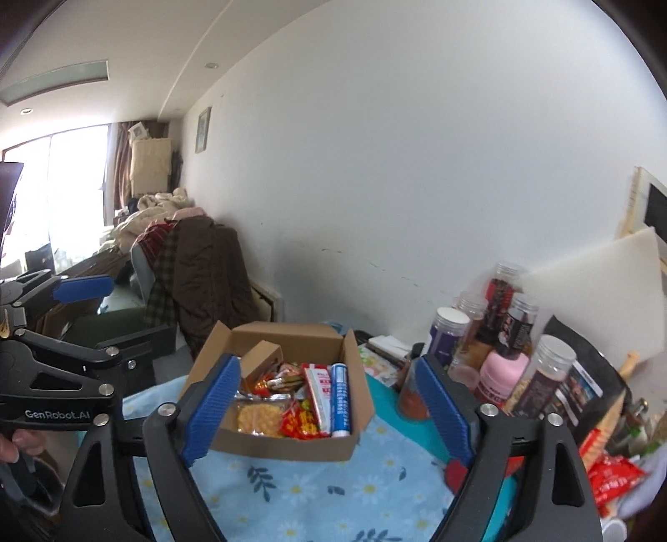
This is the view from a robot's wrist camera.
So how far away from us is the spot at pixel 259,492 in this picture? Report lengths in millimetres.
268

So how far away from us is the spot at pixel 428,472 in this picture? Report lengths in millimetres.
315

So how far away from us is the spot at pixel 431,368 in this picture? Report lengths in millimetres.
104

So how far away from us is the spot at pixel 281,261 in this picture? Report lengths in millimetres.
1053

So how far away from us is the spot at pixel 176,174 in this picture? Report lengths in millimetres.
2384

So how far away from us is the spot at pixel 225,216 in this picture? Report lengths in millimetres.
1449

